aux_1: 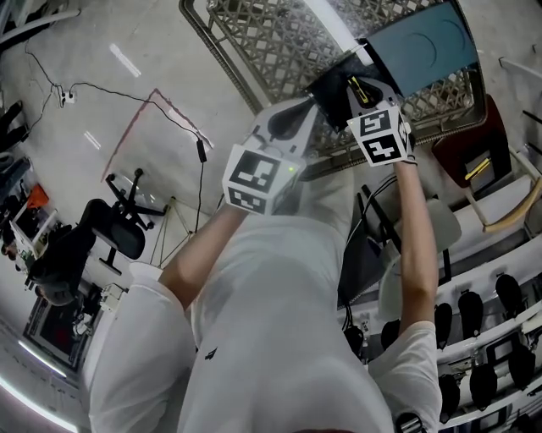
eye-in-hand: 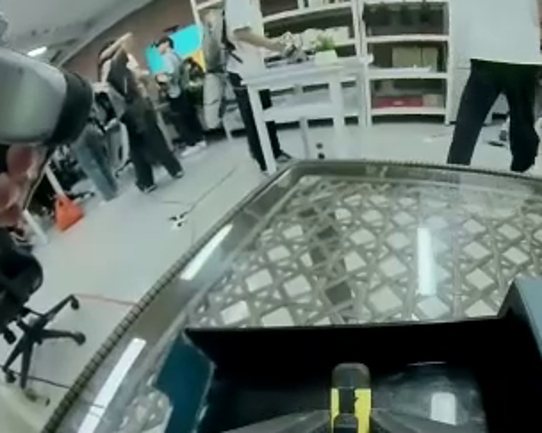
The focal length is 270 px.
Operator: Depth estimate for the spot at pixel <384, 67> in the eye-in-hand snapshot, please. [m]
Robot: Estimated at 3.04 m.
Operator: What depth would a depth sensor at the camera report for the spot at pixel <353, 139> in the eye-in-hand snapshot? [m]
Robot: Estimated at 2.76 m.
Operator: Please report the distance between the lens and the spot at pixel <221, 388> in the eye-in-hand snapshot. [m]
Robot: It's 0.16 m away.
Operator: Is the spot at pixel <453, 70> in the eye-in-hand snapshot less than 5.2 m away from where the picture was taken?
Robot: yes
